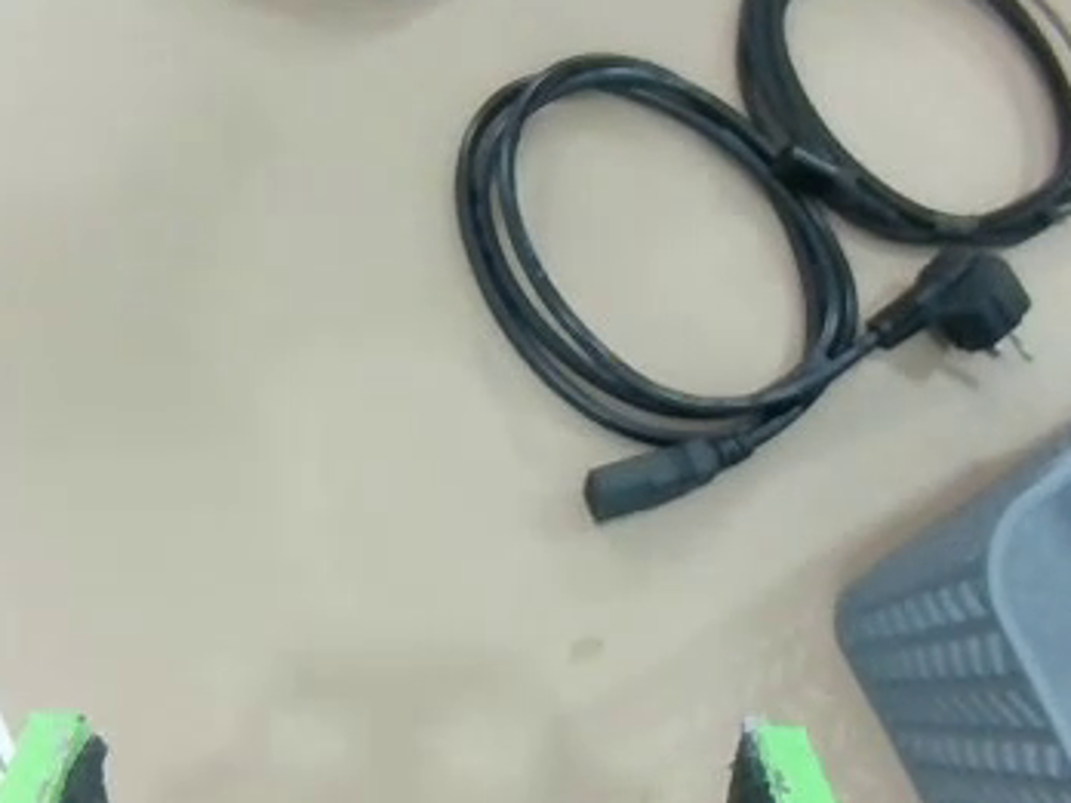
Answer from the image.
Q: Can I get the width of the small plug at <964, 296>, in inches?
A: ~1.4in
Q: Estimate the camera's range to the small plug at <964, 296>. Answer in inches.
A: ~15.7in
